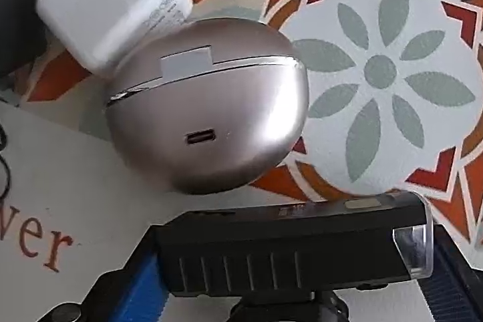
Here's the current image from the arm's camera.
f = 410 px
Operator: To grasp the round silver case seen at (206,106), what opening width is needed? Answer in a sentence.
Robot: The physical width of the round silver case seen at (206,106) comes out to 6.1 cm.
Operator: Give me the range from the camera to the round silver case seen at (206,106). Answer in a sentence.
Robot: From the lens, the round silver case seen at (206,106) is about 11.0 cm away.
